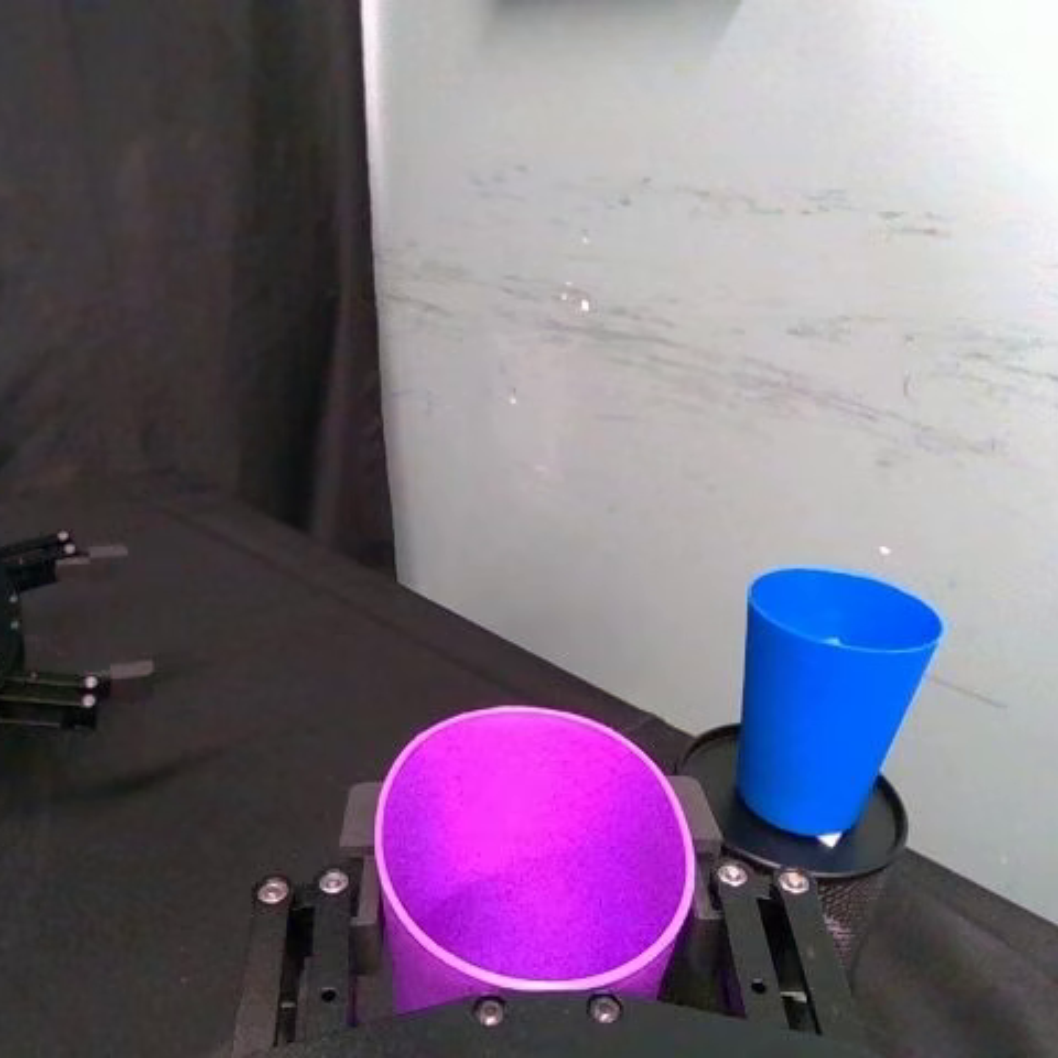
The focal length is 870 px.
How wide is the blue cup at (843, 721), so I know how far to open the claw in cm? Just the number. 5.2
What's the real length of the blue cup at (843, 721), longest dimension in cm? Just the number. 9.5
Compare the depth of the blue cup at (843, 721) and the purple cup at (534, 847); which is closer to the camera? purple cup
